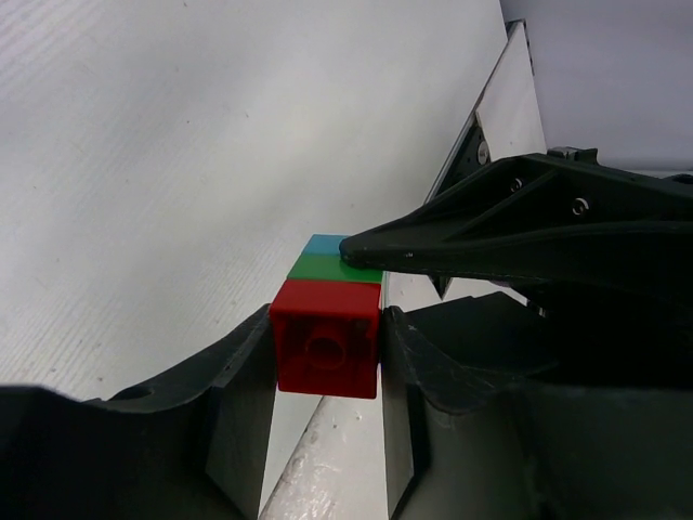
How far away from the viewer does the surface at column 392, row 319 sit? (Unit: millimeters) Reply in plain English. The distance between the camera and the surface at column 392, row 319 comes out to 126 millimetres.
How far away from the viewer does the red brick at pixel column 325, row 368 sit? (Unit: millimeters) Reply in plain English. The distance between the camera and the red brick at pixel column 325, row 368 comes out to 129 millimetres.
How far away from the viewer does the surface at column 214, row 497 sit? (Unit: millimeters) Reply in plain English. The distance between the camera and the surface at column 214, row 497 comes out to 75 millimetres.
